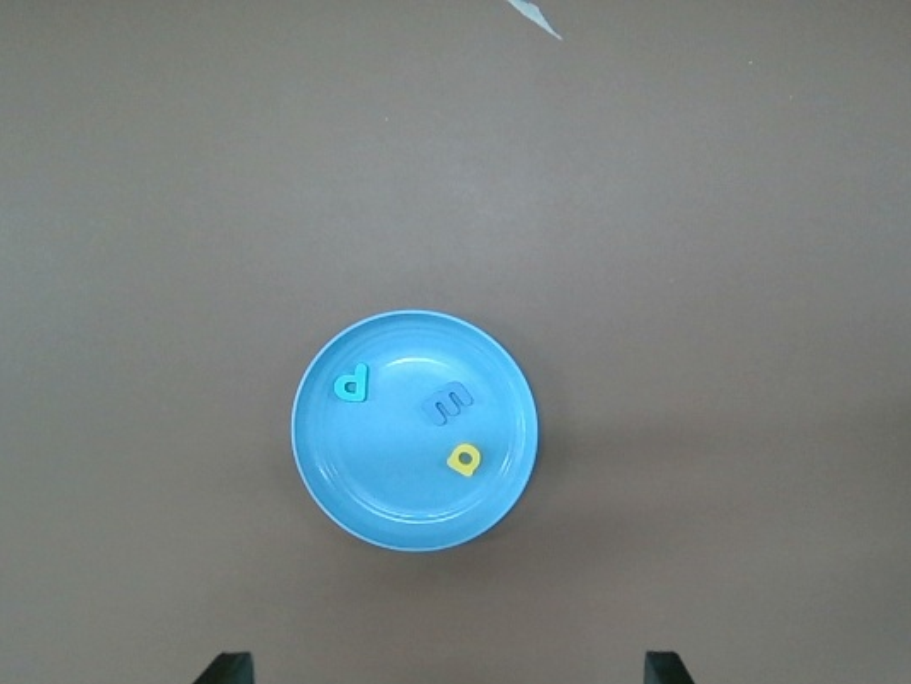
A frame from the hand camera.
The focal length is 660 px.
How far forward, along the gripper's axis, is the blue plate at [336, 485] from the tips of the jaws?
385 mm

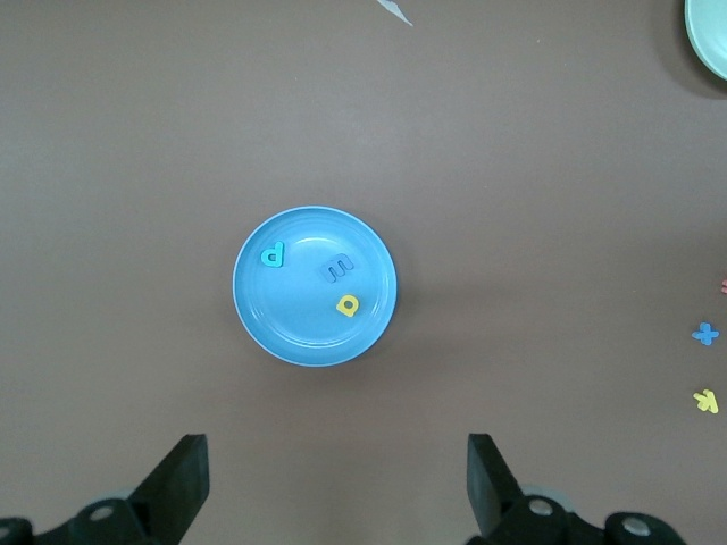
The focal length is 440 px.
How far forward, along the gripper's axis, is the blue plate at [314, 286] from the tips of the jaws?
389 mm

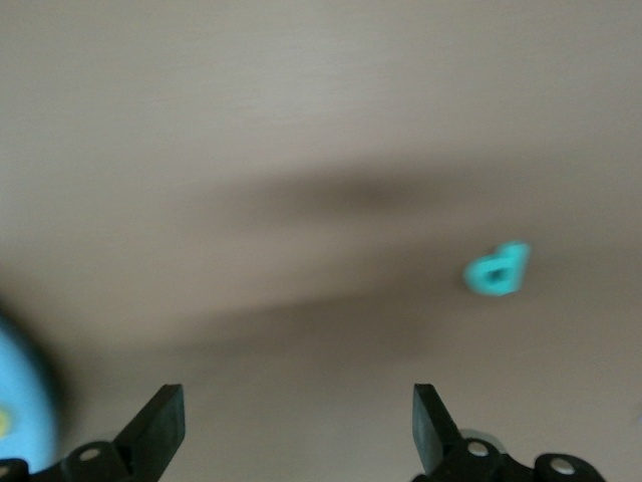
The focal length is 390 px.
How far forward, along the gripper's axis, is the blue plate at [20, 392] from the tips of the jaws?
73 mm

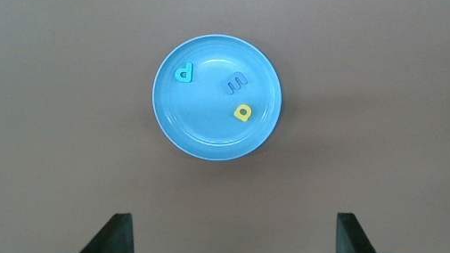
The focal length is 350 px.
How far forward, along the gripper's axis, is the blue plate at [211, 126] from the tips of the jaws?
391 mm

